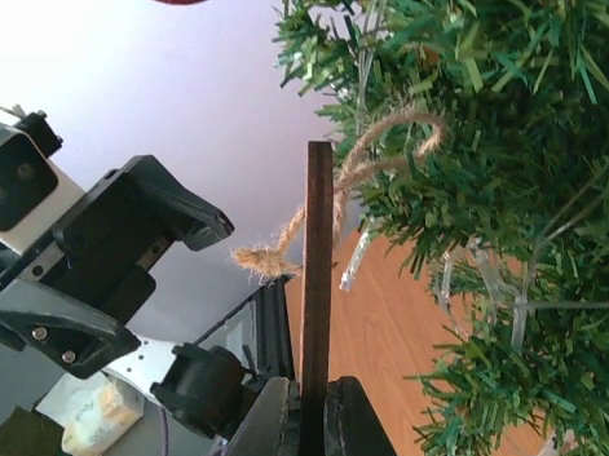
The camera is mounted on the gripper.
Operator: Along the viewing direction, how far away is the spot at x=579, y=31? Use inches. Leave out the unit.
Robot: 4.4
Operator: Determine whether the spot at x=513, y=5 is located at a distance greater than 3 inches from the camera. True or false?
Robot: true
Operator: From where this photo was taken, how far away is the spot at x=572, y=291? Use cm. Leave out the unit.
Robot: 16.6
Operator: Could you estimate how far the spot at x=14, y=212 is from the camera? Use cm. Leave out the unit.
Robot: 25.9
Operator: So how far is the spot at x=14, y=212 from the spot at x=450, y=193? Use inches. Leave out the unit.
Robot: 8.8
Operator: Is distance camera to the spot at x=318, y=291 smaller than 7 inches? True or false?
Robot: true
